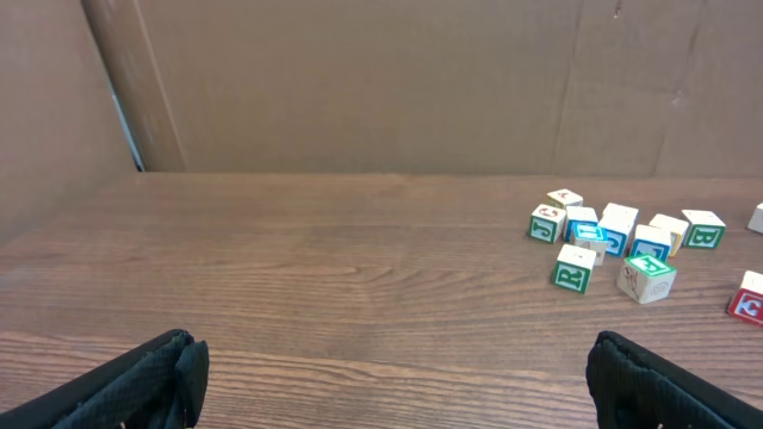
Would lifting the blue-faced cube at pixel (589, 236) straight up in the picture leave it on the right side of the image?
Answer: yes
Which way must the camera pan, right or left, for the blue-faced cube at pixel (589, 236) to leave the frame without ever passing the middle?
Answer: left
